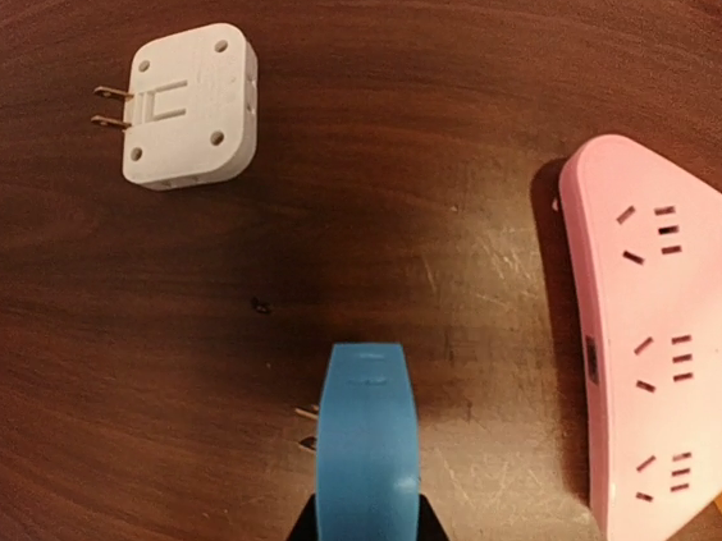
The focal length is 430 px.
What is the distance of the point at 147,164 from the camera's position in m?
0.150

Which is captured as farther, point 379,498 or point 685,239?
point 685,239

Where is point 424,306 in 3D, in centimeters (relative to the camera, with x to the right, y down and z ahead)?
(2.3, 1.3, 15.4)

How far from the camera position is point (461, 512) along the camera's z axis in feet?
0.491

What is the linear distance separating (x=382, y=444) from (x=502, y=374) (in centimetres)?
9.9

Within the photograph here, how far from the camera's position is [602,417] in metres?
0.121

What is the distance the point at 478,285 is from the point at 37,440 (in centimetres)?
23.0

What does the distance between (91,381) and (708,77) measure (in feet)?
1.056

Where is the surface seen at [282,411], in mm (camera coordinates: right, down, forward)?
(-30, 54, 158)

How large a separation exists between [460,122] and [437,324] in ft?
0.251

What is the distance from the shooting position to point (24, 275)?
174mm

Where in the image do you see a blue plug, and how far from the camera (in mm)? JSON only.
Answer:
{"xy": [369, 455], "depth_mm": 64}

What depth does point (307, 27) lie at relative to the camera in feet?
0.532

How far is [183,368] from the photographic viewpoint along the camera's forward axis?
6.41 inches

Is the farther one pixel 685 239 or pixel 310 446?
pixel 310 446

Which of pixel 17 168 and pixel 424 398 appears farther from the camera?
pixel 17 168

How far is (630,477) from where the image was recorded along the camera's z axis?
0.114 meters

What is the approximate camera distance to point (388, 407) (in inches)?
2.82

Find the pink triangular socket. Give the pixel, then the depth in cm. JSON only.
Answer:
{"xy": [673, 354], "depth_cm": 11.2}

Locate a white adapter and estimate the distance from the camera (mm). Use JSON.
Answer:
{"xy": [190, 104], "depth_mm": 149}
